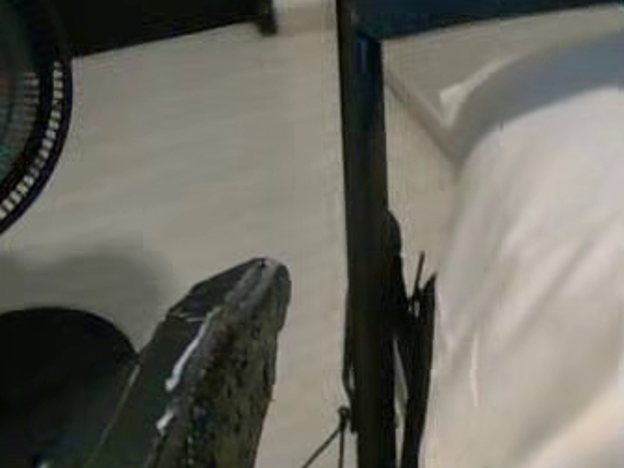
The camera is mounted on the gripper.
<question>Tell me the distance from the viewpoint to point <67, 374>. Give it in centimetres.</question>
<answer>89.9 cm</answer>
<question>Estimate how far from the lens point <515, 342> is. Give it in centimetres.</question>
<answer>24.2 cm</answer>
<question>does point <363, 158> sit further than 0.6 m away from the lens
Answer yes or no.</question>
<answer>No</answer>
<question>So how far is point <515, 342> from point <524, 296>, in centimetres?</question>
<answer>1.9 cm</answer>
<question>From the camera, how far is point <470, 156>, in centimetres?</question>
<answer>36.2 cm</answer>
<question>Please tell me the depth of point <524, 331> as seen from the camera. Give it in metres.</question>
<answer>0.242 m</answer>
